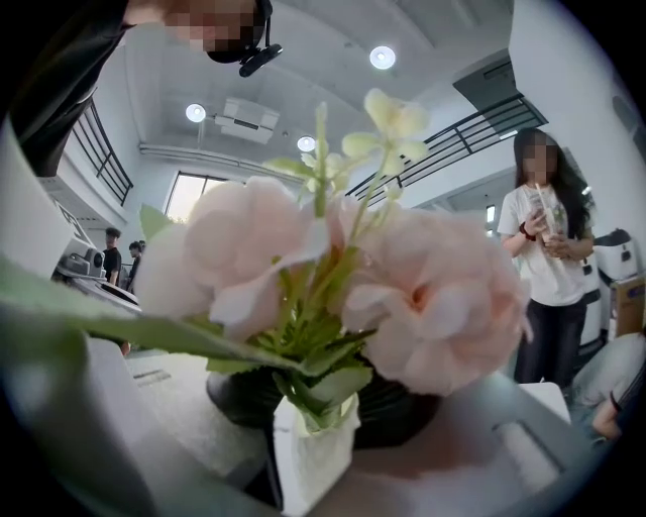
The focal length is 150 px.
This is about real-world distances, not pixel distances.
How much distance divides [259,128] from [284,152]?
154.2 cm

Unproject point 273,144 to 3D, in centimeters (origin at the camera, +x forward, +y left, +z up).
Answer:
(446.9, 177.2, 395.7)

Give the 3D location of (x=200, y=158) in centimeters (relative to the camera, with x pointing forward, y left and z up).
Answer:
(341.5, 379.8, 308.0)

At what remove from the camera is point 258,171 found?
4549mm

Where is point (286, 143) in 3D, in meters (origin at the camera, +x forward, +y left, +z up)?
(4.537, 1.317, 4.006)

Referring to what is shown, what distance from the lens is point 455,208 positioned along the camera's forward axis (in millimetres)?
2785

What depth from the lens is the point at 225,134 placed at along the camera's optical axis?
11.883ft

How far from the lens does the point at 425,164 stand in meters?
2.502

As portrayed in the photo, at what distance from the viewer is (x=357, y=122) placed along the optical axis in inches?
151.55

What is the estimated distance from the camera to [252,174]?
4522mm

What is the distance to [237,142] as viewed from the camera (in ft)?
12.740

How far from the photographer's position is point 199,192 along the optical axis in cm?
377.8

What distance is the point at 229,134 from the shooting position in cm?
348.4
